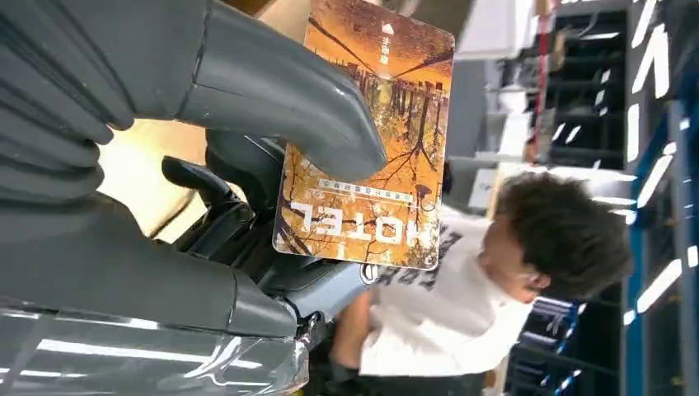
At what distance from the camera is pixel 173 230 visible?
0.427 metres

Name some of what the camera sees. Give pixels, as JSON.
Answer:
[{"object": "card", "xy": [404, 140]}]
